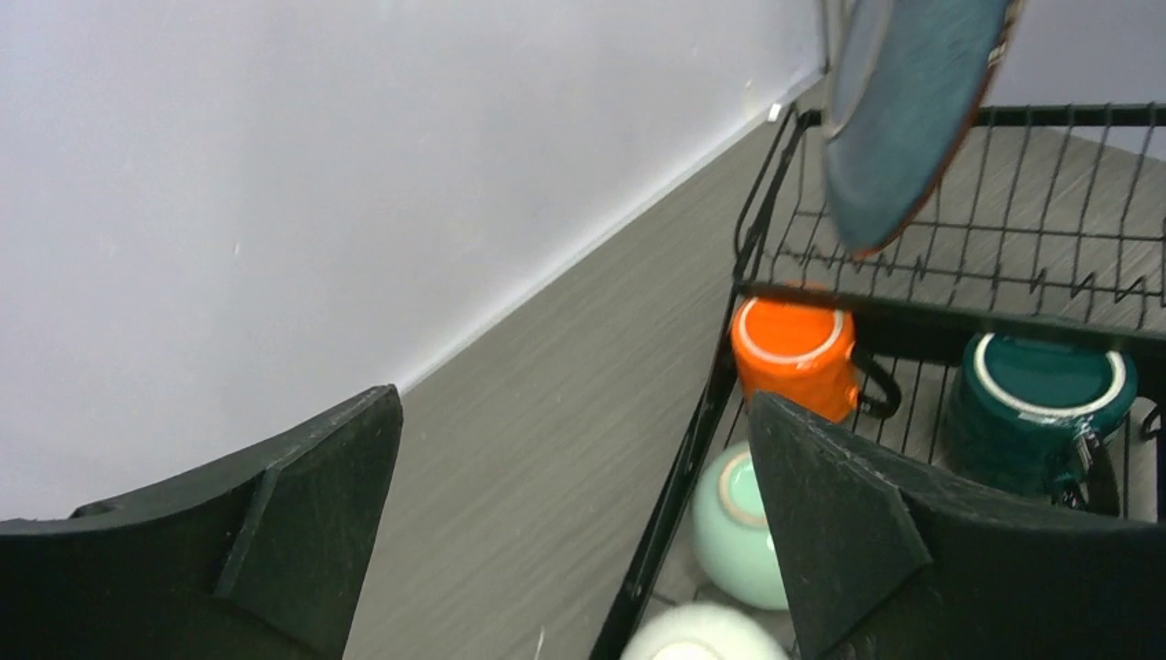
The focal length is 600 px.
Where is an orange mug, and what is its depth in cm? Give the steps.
Pixel: (799, 356)
Opposite edges: (733, 349), (889, 374)
Span in pixels = sqrt((889 - 733)**2 + (374 - 349)**2) = 158 px
Actual span ~ 10.5 cm
Distance from the camera = focal length * actual span / span in pixels = 600 * 10.5 / 158 = 39.9 cm
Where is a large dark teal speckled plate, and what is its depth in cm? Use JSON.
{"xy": [920, 55], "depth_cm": 24.2}
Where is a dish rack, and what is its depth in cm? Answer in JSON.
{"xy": [1026, 257], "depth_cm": 50.8}
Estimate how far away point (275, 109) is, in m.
0.490
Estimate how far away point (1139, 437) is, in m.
0.398
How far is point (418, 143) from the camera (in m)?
0.567
